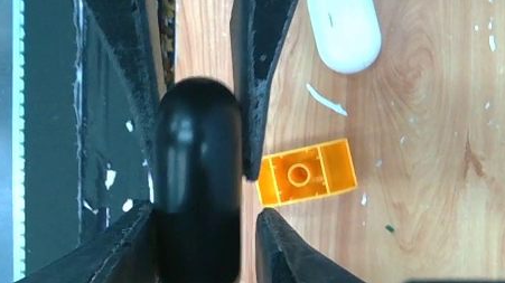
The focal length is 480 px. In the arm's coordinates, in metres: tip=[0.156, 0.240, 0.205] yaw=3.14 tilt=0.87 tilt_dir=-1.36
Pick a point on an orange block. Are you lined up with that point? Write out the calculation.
Orange block: at (307, 172)
Spot straight below the gripper: (205, 214)
Error right in the image ~ 0.017 m
Error up in the image ~ 0.002 m
Image right, in the arm's axes = (cos(yaw), sin(yaw)) = (cos(3.14), sin(3.14)) = (-1.000, 0.002)
Image up, in the arm's axes = (-sin(yaw), cos(yaw)) = (-0.002, -1.000)
Move = error right * image right + error up * image up = 0.017 * (-1.000, 0.002) + 0.002 * (-0.002, -1.000) = (-0.017, -0.002) m
New position = tip + move = (0.156, 0.240) + (-0.017, -0.002) = (0.139, 0.238) m
Distance to move = sqrt((-0.017)**2 + (-0.002)**2) = 0.017 m
Lined up (within 0.02 m)? 0.017 < 0.02, so yes
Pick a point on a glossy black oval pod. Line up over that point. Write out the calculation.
Glossy black oval pod: at (198, 124)
Spot straight below the gripper: (205, 214)
Error right in the image ~ 0.006 m
Error up in the image ~ 0.027 m
Image right, in the arm's axes = (cos(yaw), sin(yaw)) = (cos(3.14), sin(3.14)) = (-1.000, 0.002)
Image up, in the arm's axes = (-sin(yaw), cos(yaw)) = (-0.002, -1.000)
Move = error right * image right + error up * image up = 0.006 * (-1.000, 0.002) + 0.027 * (-0.002, -1.000) = (-0.006, -0.027) m
New position = tip + move = (0.156, 0.240) + (-0.006, -0.027) = (0.150, 0.213) m
Distance to move = sqrt((-0.006)**2 + (-0.027)**2) = 0.028 m
Already lined up (within 0.02 m)? 0.028 >= 0.02, so no
